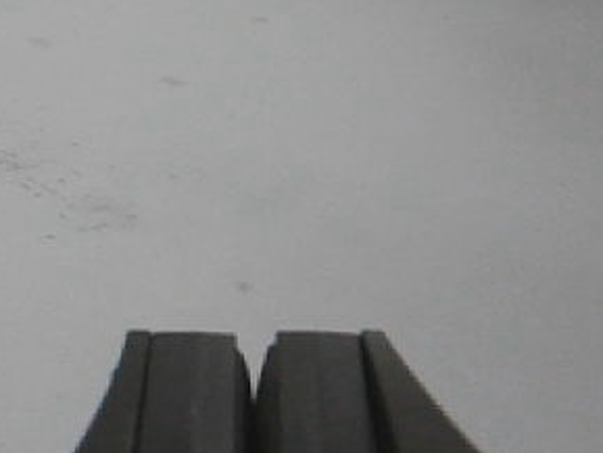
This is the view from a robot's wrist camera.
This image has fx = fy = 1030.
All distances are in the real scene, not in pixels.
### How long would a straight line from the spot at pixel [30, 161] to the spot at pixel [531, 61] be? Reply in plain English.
Close to 4.2 ft.

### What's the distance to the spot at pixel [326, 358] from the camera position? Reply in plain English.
Maybe 0.5 ft.

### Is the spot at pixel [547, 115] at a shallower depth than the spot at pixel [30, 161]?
Nope.

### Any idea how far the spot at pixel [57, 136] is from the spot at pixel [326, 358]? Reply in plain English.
About 6.1 ft.

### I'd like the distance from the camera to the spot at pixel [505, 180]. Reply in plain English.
Approximately 6.6 ft.

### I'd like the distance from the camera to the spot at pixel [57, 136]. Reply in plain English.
6.4 ft from the camera.

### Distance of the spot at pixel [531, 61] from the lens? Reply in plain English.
Estimated at 8.2 ft.

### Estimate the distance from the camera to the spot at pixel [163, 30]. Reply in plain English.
Looks like 8.0 ft.

